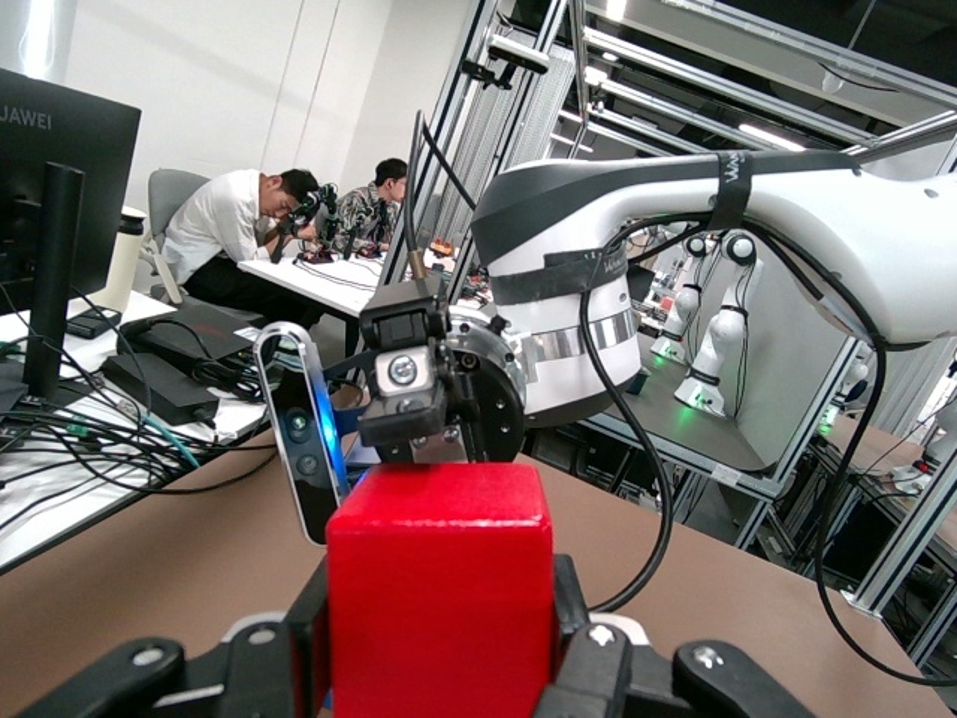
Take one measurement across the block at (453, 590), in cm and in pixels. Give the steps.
True size: about 4.7 cm
Endpoints: (328, 590), (554, 590)
Apparent size = 554 - 328 = 226 px
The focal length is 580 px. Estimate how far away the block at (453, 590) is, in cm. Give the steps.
Distance from the camera = focal length * true size / apparent size = 580 * 4.7 / 226 = 12.1 cm
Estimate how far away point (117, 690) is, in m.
0.10
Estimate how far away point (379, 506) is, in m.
0.12
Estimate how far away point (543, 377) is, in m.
0.36
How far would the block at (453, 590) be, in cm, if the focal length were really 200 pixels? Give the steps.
Distance from the camera = focal length * true size / apparent size = 200 * 4.7 / 226 = 4.2 cm
